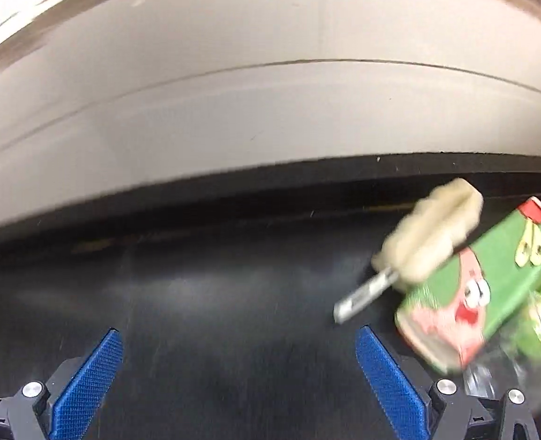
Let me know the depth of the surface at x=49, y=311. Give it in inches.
7.5 inches

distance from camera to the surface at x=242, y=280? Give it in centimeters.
19.6 centimeters

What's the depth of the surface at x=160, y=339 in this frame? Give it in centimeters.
18.0 centimeters

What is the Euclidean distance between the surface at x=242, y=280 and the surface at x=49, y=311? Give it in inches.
7.0 inches

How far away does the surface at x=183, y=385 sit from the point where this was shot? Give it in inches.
6.5 inches

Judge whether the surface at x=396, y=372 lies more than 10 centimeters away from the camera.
no

